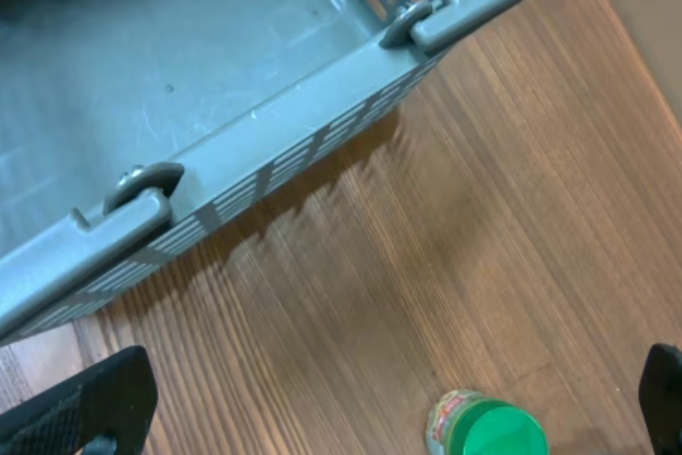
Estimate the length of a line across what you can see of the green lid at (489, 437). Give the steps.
Actual span ~ 6.2 cm
Edges: (459, 437), (545, 437)
Span in pixels = 545 - 459 = 86 px
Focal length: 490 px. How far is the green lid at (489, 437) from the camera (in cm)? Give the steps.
Depth = focal length * actual span / span in pixels = 490 * 6.2 / 86 = 35.3 cm
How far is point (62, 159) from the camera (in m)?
0.351
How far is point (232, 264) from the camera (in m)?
0.393
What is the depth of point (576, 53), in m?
0.538
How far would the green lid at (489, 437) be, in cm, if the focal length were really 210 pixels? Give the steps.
Depth = focal length * actual span / span in pixels = 210 * 6.2 / 86 = 15.1 cm
